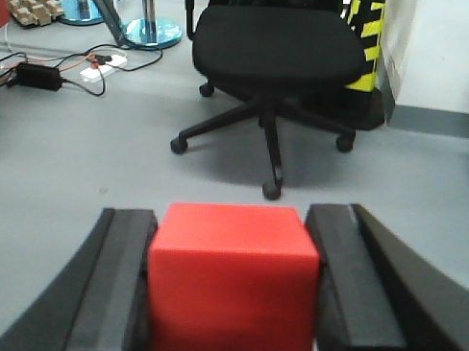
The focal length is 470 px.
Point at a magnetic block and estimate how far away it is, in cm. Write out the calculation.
Pixel: (233, 269)
Opposite edges: (149, 279), (317, 279)
Span in pixels = 317 − 149 = 168 px
True span ≈ 3.4 cm
Distance = focal length × true span / span in pixels = 470 × 3.4 / 168 = 9.5 cm
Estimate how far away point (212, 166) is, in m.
1.582
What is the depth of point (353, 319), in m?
0.082
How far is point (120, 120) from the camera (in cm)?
177.9
